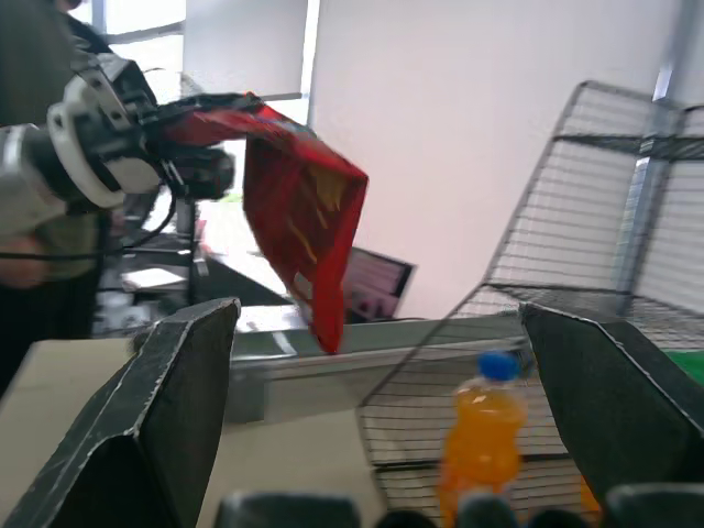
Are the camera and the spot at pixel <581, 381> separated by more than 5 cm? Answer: Yes.
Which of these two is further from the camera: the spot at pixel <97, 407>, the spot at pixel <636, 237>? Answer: The spot at pixel <636, 237>.
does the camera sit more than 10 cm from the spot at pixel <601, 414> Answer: No.
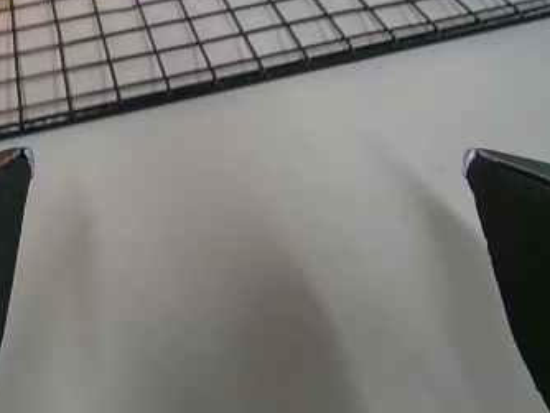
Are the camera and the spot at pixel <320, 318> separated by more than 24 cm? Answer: No.
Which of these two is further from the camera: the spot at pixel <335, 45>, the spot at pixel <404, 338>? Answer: The spot at pixel <335, 45>.
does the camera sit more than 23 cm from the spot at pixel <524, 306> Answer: No.
